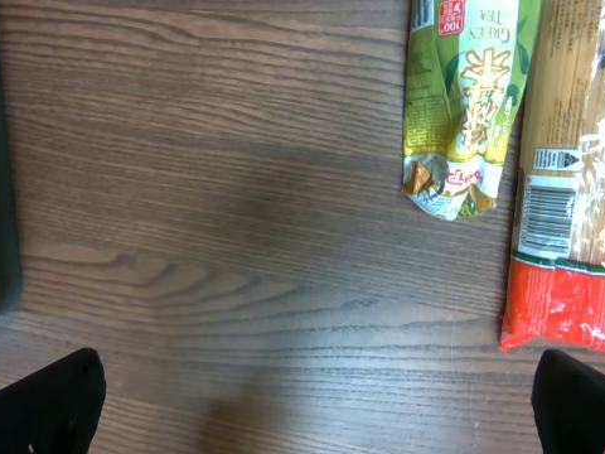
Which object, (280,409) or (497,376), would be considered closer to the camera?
(497,376)

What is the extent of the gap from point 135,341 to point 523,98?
31.4cm

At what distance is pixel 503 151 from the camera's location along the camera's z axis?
0.203 m

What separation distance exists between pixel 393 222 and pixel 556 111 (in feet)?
0.351

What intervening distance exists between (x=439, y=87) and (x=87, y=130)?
0.229 m

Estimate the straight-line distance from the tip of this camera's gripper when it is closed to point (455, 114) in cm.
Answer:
15.8

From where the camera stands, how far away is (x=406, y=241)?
263mm

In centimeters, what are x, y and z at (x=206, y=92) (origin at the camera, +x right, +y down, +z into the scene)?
(-6.1, -8.5, 26.2)

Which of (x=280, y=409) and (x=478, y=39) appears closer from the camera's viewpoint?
(x=478, y=39)

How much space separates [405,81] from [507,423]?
0.795 feet

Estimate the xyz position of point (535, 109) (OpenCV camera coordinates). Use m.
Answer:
(0.122, -0.062, 0.211)

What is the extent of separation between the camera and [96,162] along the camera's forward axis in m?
0.286

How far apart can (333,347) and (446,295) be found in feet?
0.283

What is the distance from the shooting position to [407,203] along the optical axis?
257 millimetres

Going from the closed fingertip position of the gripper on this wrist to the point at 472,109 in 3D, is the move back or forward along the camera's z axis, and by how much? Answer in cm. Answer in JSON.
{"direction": "forward", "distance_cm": 9.8}

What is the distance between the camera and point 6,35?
0.904ft

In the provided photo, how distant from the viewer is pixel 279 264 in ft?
0.923

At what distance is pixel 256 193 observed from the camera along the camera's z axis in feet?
0.893

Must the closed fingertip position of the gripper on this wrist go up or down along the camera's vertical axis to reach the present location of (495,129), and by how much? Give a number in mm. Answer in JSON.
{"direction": "up", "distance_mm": 82}

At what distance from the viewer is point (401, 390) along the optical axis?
0.289 m

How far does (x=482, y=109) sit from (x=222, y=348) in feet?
0.770

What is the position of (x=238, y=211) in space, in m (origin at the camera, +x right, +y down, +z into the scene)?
(-0.043, -0.011, 0.277)

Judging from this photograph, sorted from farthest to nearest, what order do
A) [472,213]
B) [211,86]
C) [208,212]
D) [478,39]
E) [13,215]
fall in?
[13,215] → [208,212] → [211,86] → [472,213] → [478,39]

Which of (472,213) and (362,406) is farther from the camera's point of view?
(362,406)

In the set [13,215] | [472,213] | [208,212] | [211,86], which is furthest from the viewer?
[13,215]

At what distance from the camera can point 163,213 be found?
0.287 meters

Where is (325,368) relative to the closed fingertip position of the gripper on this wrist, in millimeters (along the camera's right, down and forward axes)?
(16, 68, 200)
